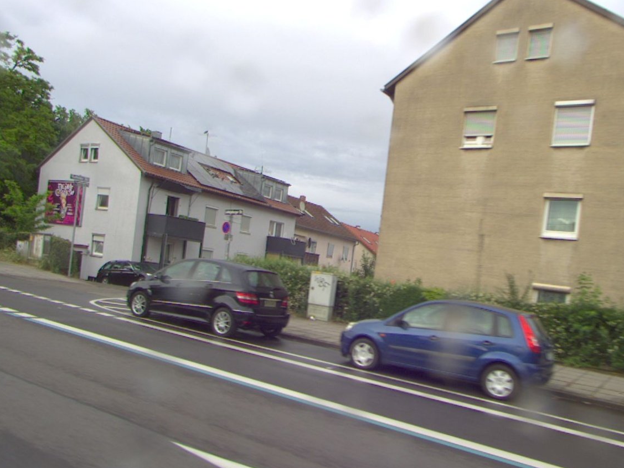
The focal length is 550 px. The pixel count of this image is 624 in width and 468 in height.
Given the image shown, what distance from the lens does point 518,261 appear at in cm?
1672

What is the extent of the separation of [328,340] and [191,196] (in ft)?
79.5

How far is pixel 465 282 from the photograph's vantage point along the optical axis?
58.0ft

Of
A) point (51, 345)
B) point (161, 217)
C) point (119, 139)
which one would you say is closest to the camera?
point (51, 345)

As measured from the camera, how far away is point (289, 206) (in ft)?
148

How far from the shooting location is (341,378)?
8.59m

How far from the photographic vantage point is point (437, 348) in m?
8.94

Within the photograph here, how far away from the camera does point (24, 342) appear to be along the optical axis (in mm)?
8589

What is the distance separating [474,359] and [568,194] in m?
9.55

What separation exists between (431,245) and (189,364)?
12.0 metres

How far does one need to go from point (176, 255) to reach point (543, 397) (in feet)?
93.2

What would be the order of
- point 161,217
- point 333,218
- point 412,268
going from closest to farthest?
point 412,268, point 161,217, point 333,218

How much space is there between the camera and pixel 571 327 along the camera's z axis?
1283 centimetres

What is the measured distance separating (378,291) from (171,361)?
865 cm

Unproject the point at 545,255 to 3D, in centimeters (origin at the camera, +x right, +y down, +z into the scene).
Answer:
(714, 63, 1620)

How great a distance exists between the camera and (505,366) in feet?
28.0

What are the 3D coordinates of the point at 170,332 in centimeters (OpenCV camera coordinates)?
(-296, 202, 1166)

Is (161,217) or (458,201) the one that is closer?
(458,201)

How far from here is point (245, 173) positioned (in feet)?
142

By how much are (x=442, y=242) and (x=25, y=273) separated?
16.6m

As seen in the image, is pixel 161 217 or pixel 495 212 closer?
pixel 495 212

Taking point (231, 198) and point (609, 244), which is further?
point (231, 198)

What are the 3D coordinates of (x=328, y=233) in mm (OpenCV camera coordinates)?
(1554, -16, 51441)
